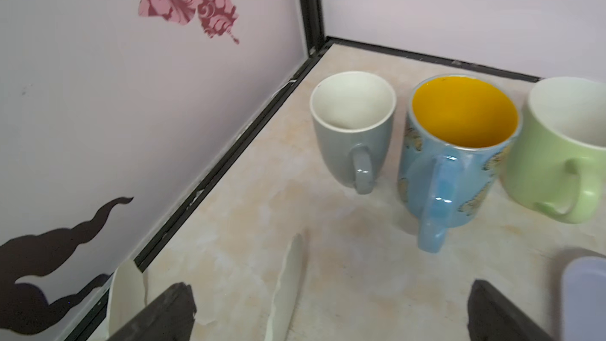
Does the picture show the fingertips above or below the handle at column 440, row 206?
Below.
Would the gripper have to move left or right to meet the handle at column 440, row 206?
Right.
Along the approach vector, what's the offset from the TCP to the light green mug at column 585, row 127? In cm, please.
16.8 cm.
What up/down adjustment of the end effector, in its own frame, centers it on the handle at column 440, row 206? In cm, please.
Down by 3.8 cm.
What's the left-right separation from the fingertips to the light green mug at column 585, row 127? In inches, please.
Right by 9.1 in.
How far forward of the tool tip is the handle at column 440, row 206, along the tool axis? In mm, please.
91 mm.
